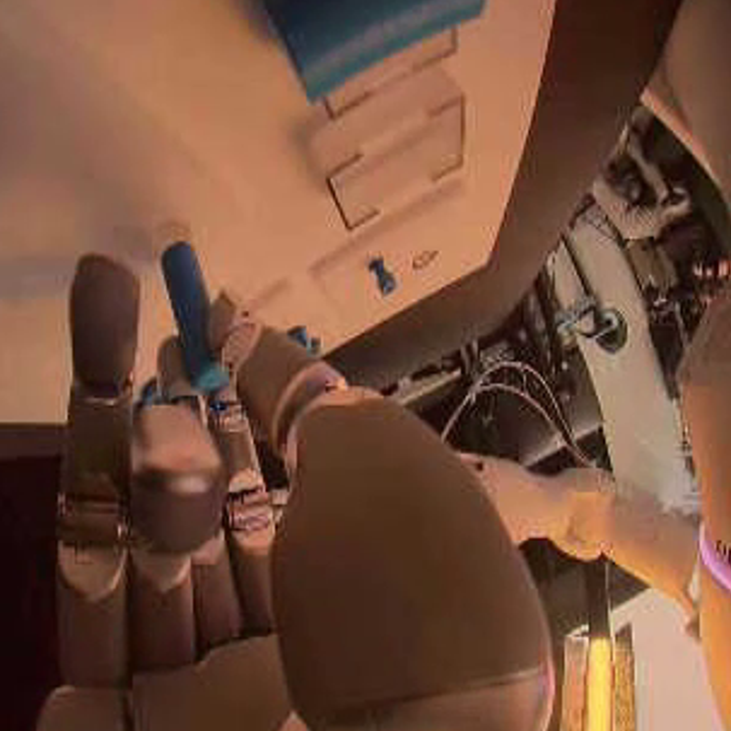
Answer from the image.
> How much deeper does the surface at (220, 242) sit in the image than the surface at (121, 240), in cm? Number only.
4.0
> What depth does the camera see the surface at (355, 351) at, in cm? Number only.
41.6
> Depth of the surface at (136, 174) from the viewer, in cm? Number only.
9.5
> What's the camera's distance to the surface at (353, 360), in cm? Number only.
44.7
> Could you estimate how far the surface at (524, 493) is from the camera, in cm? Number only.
45.0
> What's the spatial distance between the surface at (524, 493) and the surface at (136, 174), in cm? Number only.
52.4
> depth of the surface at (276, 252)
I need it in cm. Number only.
18.1
